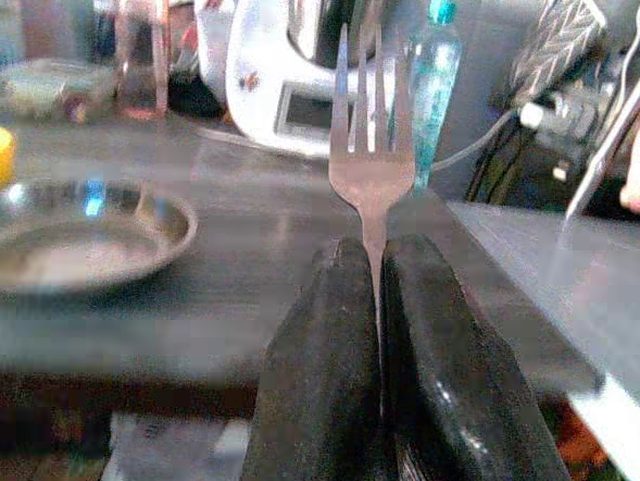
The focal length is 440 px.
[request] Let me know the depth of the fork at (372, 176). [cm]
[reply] Approximately 12.2 cm.
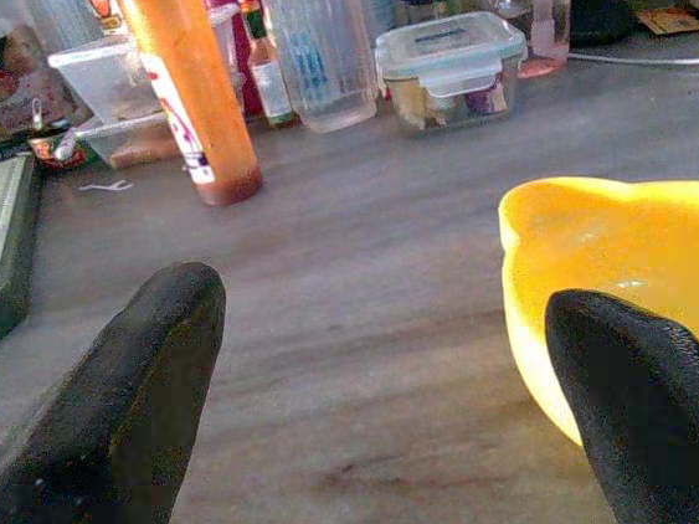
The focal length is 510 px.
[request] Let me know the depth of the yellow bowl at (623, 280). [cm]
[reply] Approximately 18.8 cm.
